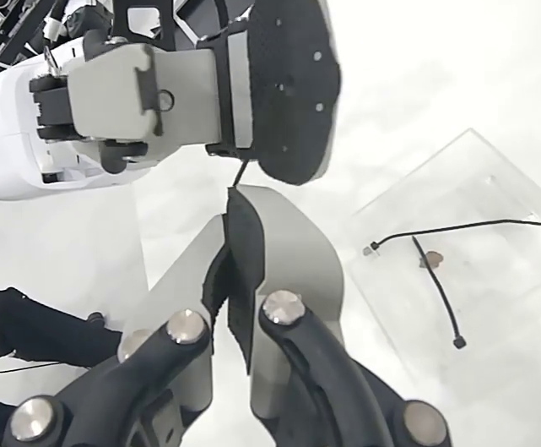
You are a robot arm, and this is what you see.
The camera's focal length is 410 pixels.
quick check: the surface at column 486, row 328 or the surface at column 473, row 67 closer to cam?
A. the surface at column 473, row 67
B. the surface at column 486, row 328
B
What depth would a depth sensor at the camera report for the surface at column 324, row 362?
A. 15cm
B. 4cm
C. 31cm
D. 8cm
D
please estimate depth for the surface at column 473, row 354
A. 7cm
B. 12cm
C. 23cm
C
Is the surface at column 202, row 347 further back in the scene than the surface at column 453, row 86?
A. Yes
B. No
B
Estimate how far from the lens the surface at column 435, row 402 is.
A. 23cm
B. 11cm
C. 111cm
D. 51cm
A
